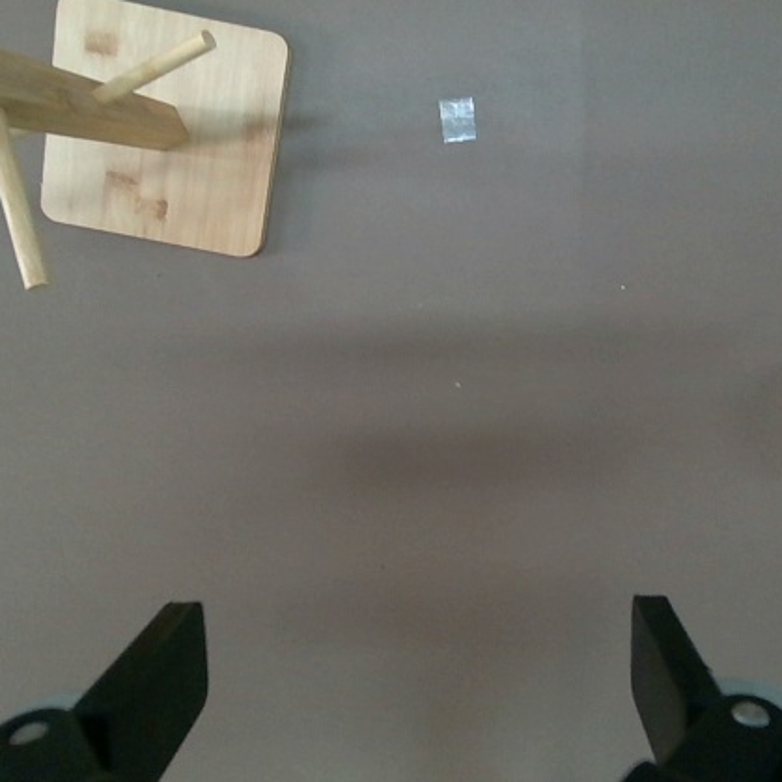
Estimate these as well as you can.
- fingertip-to-small pale scrap at (456, 111) distance: 0.422 m
- fingertip-to-wooden block at (198, 195) distance: 0.434 m
